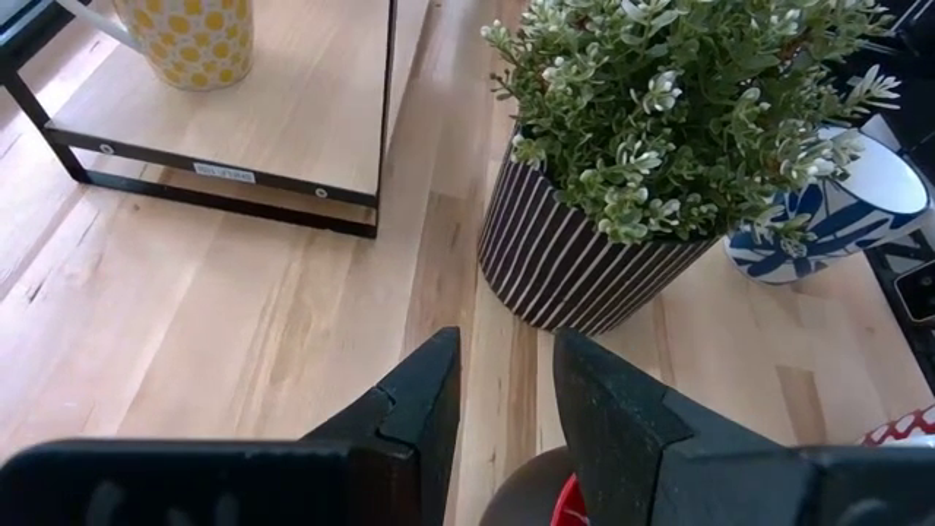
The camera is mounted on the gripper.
If the yellow-dotted mug @ (190, 35) is tapped gently on its right side as the camera sees it, so it shifts a bit, are the potted plant @ (677, 95) and the yellow-dotted mug @ (190, 35) further apart or closer together afterwards?
(A) further apart
(B) closer together
(A) further apart
Relative to the yellow-dotted mug @ (190, 35), does the potted plant @ (677, 95) belong to the background or the foreground of the shot?
(A) the background
(B) the foreground
(B) the foreground
When passing the potted plant @ (677, 95) over to the yellow-dotted mug @ (190, 35), does the object travel rightward in the photo?
(A) no
(B) yes
(A) no
